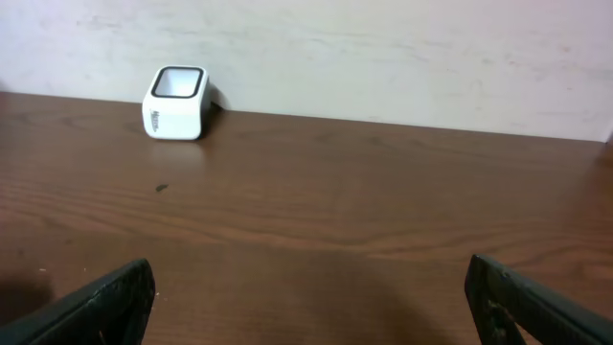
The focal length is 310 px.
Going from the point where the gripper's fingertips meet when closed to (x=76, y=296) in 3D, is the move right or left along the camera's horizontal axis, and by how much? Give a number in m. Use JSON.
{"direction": "left", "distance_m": 0.056}

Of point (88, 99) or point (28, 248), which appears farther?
point (88, 99)

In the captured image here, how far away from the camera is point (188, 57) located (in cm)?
55.9

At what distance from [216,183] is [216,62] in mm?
270

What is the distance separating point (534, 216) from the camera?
384 millimetres

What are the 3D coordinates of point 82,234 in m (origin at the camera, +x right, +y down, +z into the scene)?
(-0.225, 0.064, 0.313)

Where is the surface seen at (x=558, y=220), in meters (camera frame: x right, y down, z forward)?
(0.313, 0.061, 0.377)

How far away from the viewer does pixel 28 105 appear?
0.566 metres

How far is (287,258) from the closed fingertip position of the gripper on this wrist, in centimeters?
21.6

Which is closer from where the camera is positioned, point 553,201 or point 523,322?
point 523,322

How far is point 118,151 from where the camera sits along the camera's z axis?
451 mm

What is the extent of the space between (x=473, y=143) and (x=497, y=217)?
0.212 metres

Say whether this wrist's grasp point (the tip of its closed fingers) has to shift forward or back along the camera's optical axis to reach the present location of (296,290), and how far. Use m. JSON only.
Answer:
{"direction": "forward", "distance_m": 0.179}

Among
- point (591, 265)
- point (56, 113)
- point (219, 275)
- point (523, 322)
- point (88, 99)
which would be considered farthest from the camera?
point (88, 99)

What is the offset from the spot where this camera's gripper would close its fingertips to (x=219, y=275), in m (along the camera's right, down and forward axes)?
(-0.076, 0.060, 0.187)

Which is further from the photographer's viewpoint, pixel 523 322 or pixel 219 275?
pixel 219 275

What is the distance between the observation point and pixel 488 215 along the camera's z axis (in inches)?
14.94

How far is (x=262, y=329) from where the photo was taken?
0.796ft

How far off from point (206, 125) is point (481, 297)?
1.717 ft

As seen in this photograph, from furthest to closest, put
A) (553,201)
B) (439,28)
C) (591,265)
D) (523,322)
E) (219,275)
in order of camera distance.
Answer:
1. (439,28)
2. (553,201)
3. (591,265)
4. (219,275)
5. (523,322)

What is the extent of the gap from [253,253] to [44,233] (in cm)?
21.4

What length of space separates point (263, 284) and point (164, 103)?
0.325 metres

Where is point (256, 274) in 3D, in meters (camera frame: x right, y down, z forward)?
(-0.044, 0.095, 0.285)

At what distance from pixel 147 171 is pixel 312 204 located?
22.8 cm

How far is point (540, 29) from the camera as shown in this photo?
496mm

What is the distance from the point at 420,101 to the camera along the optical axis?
57.1cm

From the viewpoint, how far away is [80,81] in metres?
0.597
